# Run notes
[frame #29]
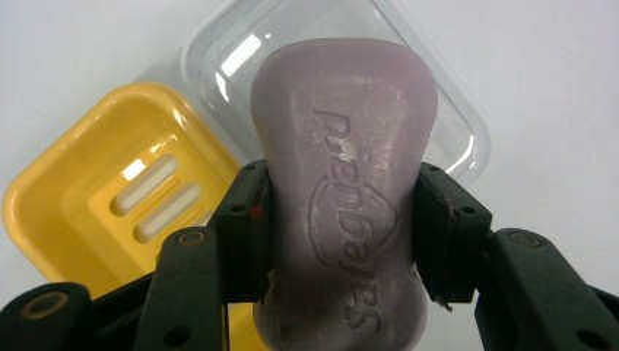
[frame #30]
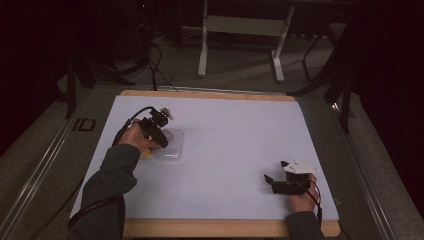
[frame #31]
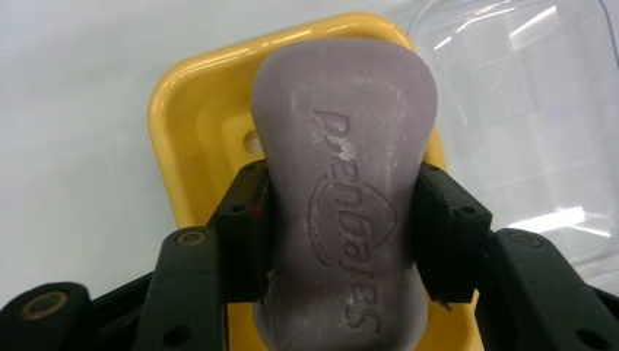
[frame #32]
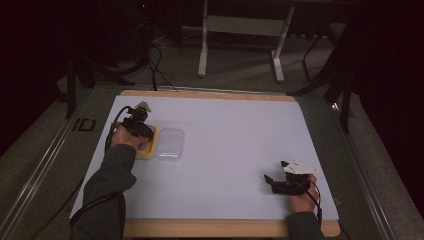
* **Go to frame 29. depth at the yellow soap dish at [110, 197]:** 15 cm
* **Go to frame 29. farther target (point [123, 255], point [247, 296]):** point [123, 255]
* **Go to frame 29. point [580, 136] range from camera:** 16 cm
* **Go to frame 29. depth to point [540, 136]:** 16 cm
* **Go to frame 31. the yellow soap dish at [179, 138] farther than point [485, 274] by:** 4 cm
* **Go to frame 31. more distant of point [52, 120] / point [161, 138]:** point [52, 120]
